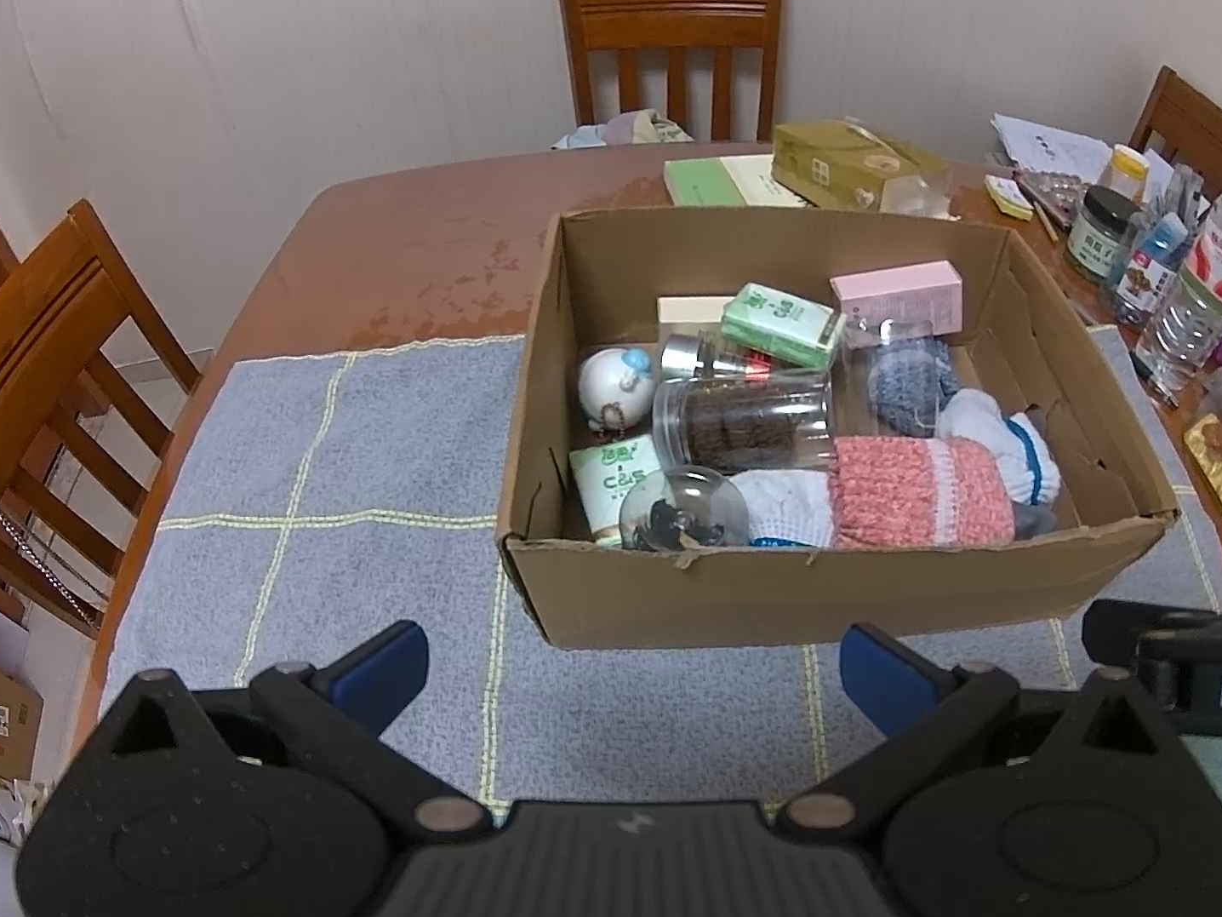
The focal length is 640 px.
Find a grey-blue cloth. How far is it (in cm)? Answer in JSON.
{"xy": [328, 450], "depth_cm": 38.4}
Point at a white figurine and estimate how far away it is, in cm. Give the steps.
Pixel: (613, 395)
Edge pixels: (614, 433), (617, 345)
Span in pixels = √((617 − 614)² + (433 − 345)²) = 88 px
Physical span ≈ 4.9 cm
Depth = focal length × physical span / span in pixels = 640 × 4.9 / 88 = 35.6 cm
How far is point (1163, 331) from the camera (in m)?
0.373
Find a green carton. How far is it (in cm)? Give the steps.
Pixel: (783, 323)
Edge pixels: (724, 308), (838, 346)
Span in pixels = √((838 − 724)² + (346 − 308)²) = 120 px
Physical span ≈ 6.7 cm
Depth = focal length × physical span / span in pixels = 640 × 6.7 / 120 = 35.7 cm
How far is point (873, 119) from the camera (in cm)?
107.6
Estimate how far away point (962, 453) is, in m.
0.268
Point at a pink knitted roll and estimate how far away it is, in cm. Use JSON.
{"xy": [919, 493], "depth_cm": 26.2}
